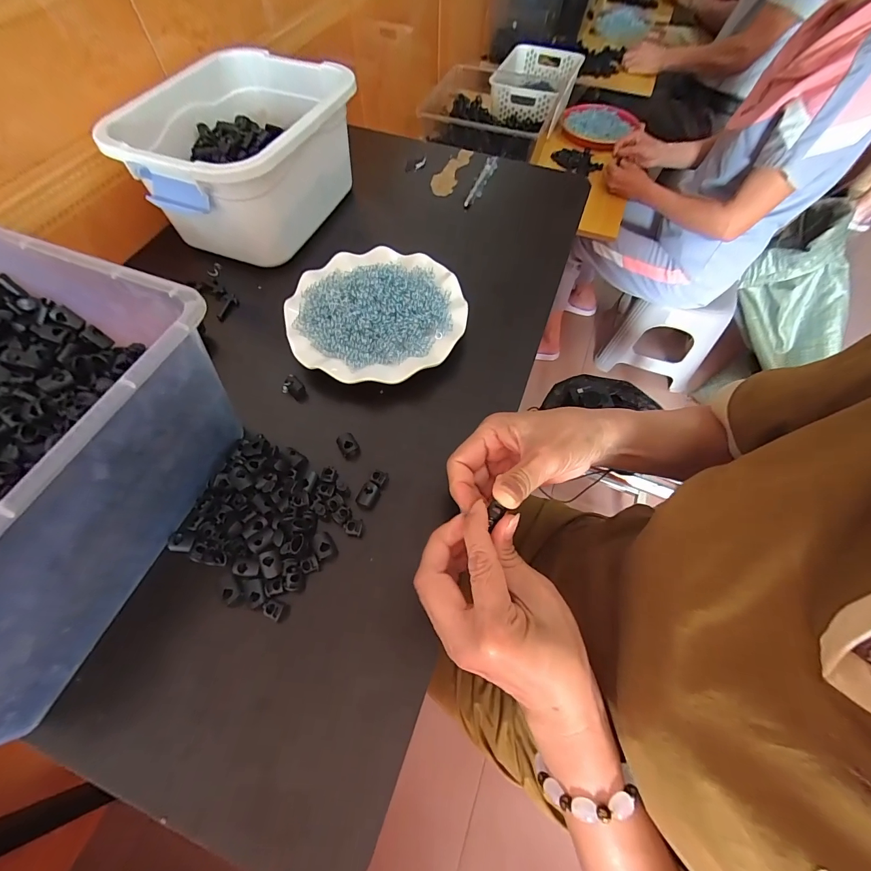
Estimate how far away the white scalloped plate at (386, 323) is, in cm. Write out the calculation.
Edge pixels: (283, 314), (468, 314)
True size ≈ 19.8 cm
Apparent size = 468 - 283 = 185 px
Focal length ≈ 380 px
Distance from the camera = focal length × true size / apparent size = 380 × 19.8 / 185 = 40.7 cm
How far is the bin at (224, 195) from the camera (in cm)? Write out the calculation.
Edge pixels: (92, 140), (348, 140)
True size ≈ 30.4 cm
Apparent size = 348 - 92 = 256 px
Distance from the camera = focal length × true size / apparent size = 380 × 30.4 / 256 = 45.1 cm
